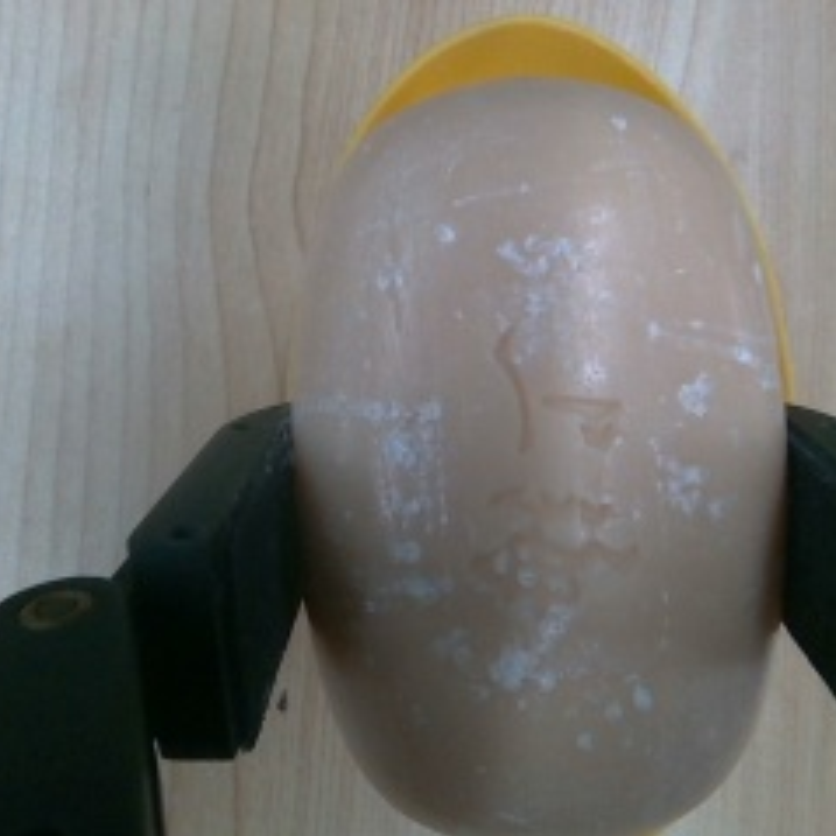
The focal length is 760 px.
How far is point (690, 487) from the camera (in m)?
0.076
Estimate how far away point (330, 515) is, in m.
0.080
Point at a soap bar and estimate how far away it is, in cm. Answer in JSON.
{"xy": [540, 428], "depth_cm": 7.2}
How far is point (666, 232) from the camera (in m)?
0.077
